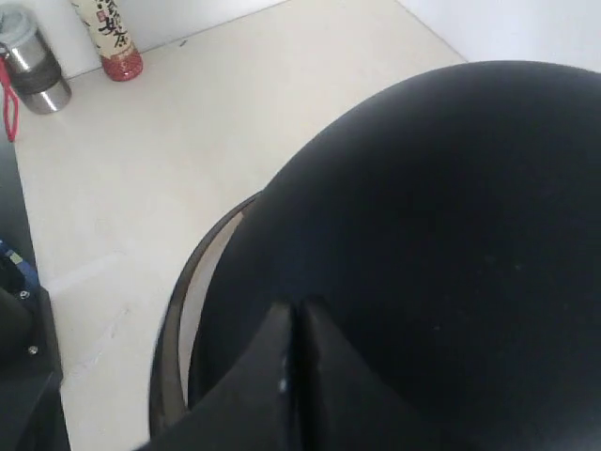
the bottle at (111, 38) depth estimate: 737 millimeters
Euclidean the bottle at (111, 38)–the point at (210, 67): 167 millimeters
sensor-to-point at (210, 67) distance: 827 millimeters
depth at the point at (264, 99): 770 millimeters
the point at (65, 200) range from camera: 656 millimeters
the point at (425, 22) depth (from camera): 845 millimeters
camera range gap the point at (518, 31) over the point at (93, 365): 139 millimeters
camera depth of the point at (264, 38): 874 millimeters
